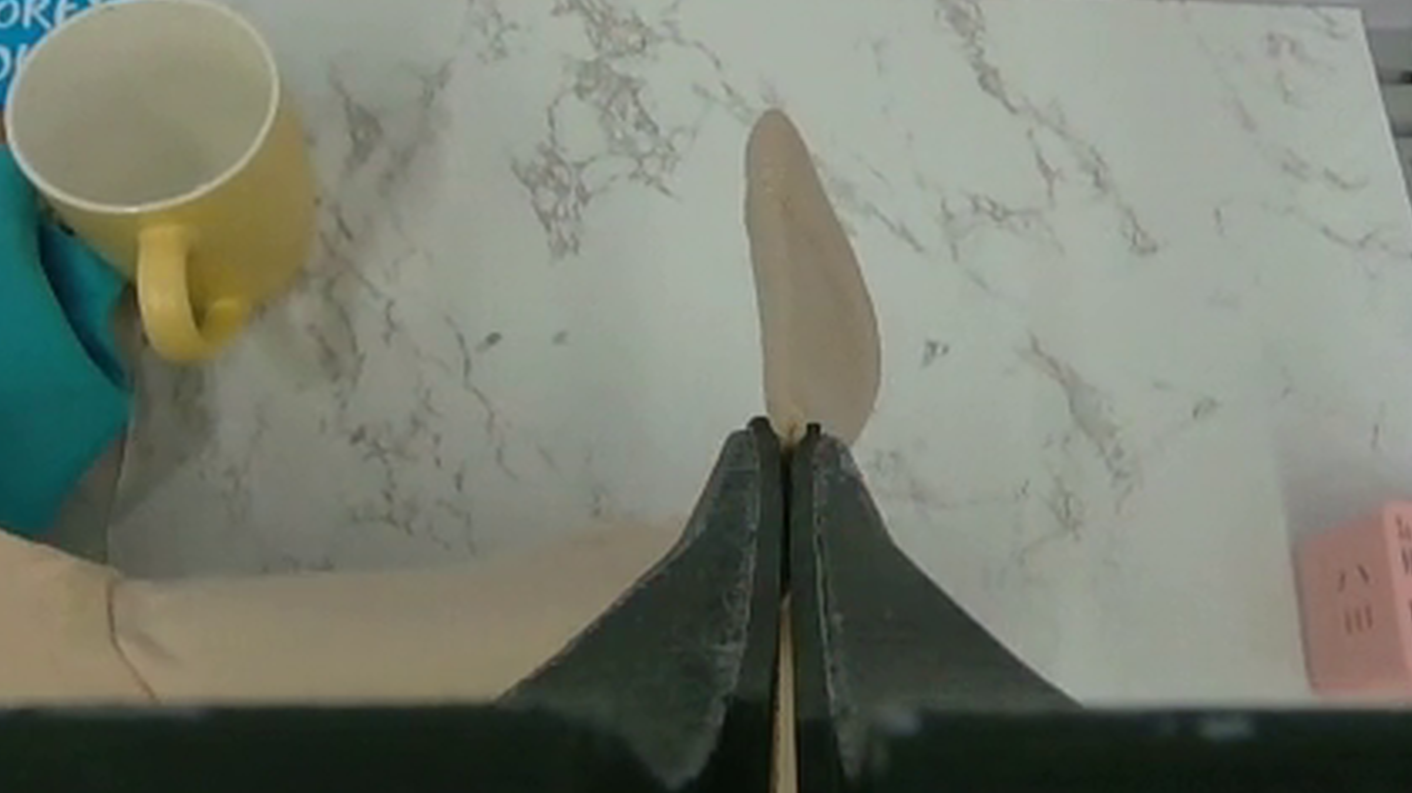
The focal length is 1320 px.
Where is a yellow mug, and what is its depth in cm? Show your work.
Position in the image: (152, 126)
Edge pixels: (76, 17), (280, 288)
Apparent size = sqrt((280 - 76)^2 + (288 - 17)^2) = 339 px
Real size ≈ 11.2 cm
Depth = focal length * real size / apparent size = 1320 * 11.2 / 339 = 43.6 cm
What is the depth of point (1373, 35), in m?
0.629
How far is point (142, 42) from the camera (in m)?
0.424
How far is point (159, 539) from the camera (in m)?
0.447
